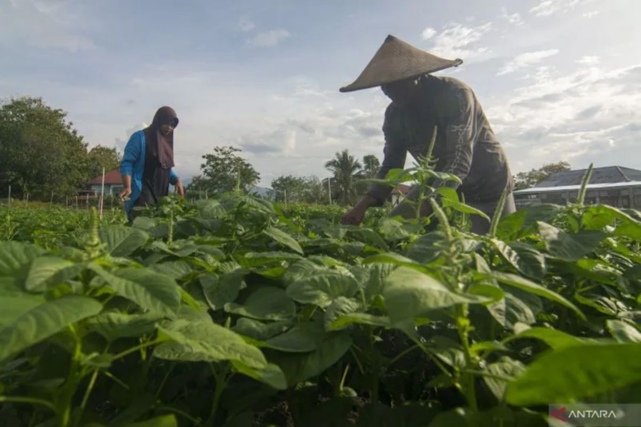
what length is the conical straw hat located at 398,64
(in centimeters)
49.5 centimeters.

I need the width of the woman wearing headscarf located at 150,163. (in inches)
14.4 inches.

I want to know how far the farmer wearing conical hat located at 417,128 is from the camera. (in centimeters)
254.9 centimeters.

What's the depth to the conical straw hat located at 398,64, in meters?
2.499 meters.

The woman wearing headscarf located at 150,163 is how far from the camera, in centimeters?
379.9 centimeters.

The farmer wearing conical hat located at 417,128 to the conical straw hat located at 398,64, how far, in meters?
0.260 meters.

